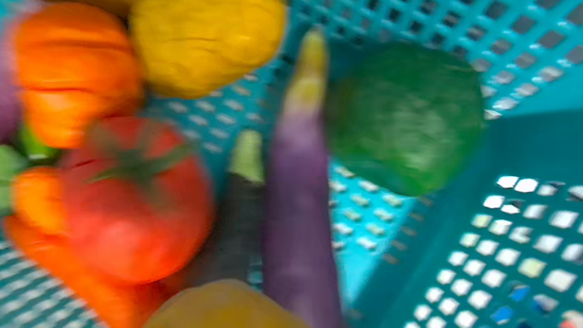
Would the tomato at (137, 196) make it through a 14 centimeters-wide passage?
Yes.

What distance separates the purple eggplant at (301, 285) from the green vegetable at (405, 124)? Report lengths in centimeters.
About 8.2 centimeters.

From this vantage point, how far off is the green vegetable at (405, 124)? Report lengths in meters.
About 0.151 meters.

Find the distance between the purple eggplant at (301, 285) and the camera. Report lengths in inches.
About 7.2 inches.

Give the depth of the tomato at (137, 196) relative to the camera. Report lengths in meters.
About 0.160 meters.

